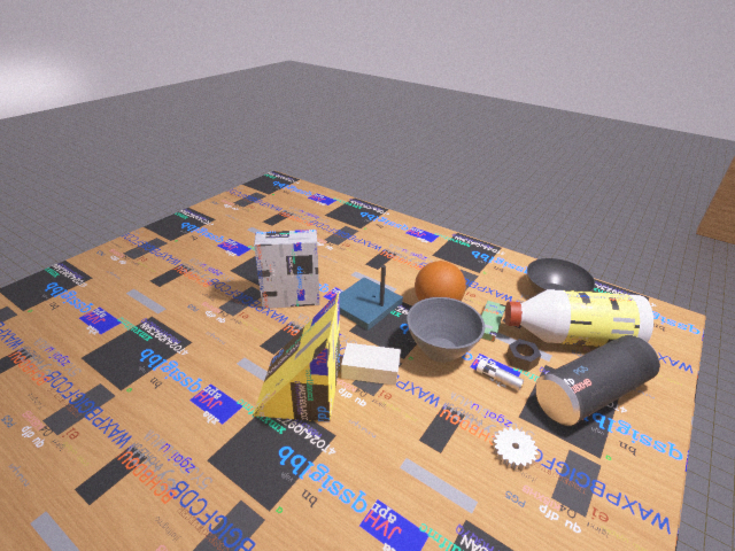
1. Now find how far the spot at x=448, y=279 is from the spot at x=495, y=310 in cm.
8.3
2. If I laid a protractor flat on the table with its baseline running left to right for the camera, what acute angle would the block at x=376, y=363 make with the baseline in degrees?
8
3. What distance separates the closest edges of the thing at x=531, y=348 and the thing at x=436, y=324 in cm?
4.1
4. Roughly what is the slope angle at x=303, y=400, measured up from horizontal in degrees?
90
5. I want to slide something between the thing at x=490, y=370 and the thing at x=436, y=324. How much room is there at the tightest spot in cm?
1.7
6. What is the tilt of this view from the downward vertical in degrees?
55
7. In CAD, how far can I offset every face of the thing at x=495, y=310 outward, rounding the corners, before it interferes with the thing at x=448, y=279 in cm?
3.1
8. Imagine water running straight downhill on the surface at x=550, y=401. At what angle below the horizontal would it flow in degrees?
90
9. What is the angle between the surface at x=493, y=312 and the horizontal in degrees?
0
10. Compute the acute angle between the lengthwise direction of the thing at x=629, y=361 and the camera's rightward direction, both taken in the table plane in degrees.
29
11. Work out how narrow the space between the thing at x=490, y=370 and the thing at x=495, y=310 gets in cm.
4.6
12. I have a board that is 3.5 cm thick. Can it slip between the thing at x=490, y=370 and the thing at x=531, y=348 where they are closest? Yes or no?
no
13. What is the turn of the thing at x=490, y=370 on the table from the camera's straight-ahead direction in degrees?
55
